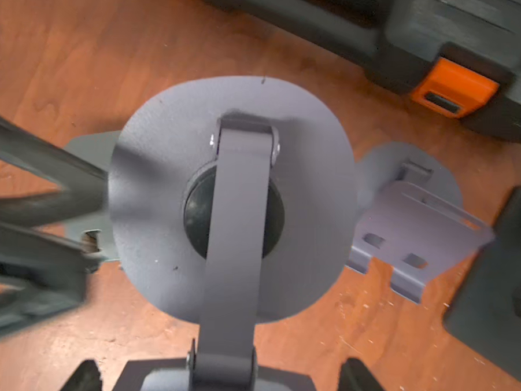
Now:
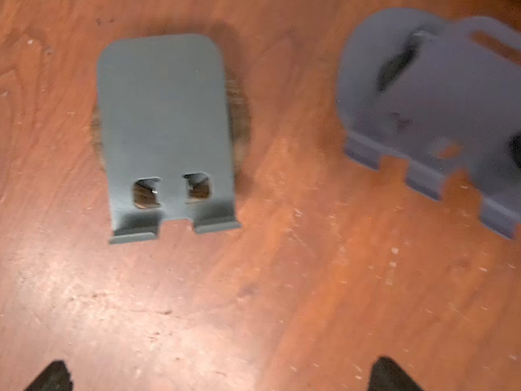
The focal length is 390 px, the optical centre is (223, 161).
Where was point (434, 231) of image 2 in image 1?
hidden
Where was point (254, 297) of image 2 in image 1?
[179, 328]
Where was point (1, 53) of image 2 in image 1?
hidden
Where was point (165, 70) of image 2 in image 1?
[106, 155]
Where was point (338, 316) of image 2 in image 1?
hidden
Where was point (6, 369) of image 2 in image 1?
out of view
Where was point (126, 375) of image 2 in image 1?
out of view
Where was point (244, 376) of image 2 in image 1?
out of view
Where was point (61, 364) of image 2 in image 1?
on the gripper
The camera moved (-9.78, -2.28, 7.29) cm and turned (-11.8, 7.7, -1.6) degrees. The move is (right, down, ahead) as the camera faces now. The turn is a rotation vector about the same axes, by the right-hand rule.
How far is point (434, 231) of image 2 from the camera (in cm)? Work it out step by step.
In image 1: hidden, so can't triangulate
Depth ≈ 23.9 cm
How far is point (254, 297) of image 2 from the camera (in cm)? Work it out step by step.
In image 1: (179, 328)
Lens distortion: small, but non-square pixels can throw off triangulation
Depth ≈ 24.1 cm
